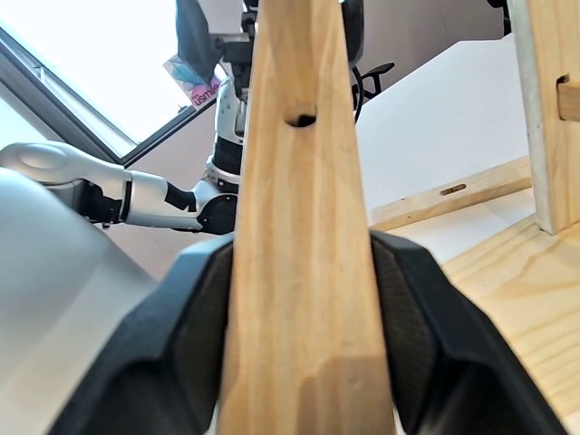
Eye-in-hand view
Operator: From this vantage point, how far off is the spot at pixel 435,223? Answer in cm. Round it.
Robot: approx. 35cm
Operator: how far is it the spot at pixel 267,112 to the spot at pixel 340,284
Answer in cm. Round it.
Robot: approx. 6cm
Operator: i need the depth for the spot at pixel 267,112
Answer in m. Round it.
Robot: approx. 0.10m
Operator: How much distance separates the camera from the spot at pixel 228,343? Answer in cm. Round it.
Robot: approx. 7cm
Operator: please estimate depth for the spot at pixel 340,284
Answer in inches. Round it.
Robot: approx. 3in
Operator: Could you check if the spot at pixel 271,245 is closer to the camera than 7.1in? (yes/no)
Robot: yes
